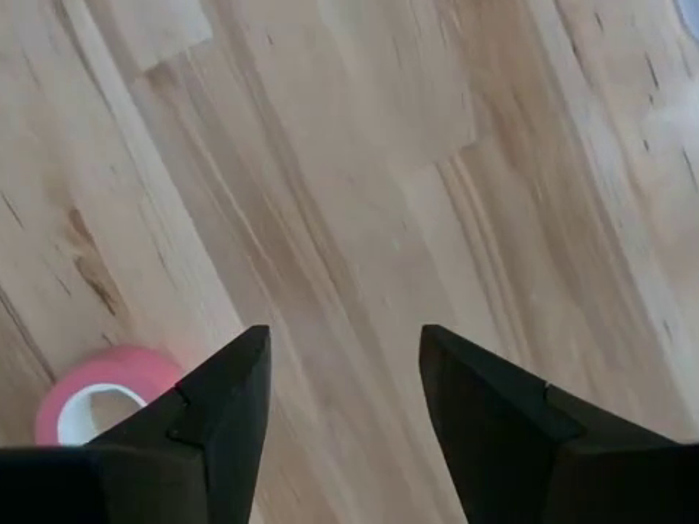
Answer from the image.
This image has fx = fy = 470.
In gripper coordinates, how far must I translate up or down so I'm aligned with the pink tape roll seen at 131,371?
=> 2.2 in down
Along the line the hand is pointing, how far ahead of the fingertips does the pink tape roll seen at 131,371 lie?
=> 2.8 in
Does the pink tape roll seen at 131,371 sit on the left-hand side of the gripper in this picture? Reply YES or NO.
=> YES
